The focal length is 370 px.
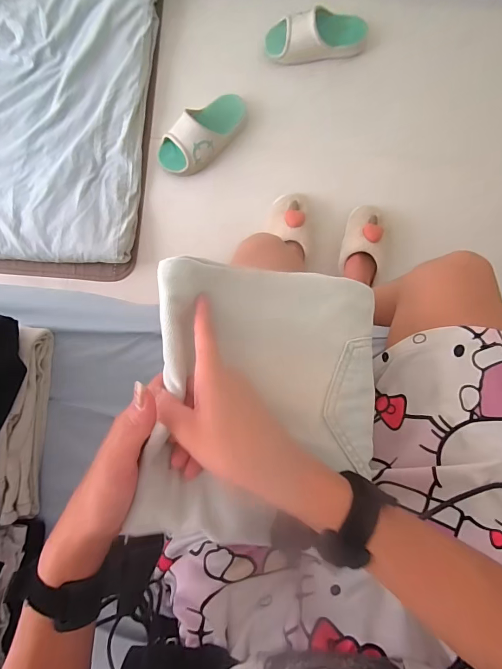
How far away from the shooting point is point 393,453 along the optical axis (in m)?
0.408

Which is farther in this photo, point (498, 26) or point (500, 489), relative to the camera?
point (498, 26)

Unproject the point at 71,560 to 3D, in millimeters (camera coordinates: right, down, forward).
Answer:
(-130, 163, 265)

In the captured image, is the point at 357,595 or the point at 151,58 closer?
the point at 357,595

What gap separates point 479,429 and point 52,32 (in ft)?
4.486

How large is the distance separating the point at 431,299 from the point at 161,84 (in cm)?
99.9

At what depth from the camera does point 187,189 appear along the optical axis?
100.0 cm

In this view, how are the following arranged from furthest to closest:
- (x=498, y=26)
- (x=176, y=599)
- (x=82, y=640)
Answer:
1. (x=498, y=26)
2. (x=176, y=599)
3. (x=82, y=640)

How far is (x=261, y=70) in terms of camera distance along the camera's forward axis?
39.68 inches

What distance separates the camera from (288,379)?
316 millimetres

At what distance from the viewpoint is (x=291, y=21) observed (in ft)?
3.177

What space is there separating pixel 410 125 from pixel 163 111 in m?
0.699

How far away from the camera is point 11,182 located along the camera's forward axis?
965 mm

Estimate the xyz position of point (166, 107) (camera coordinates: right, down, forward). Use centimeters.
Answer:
(-23.9, -64.0, 103.6)

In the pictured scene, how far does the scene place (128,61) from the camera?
38.27 inches

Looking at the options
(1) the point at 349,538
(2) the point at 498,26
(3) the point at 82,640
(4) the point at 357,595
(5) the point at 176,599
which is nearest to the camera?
(1) the point at 349,538

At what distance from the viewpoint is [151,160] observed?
1.033 m

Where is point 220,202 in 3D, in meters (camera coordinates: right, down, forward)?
(-0.085, -0.363, 1.008)

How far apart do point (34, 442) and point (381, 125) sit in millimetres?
1122

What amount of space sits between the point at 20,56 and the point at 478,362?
133.8cm

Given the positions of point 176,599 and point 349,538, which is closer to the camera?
point 349,538

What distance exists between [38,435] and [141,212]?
704mm

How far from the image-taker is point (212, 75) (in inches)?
40.40
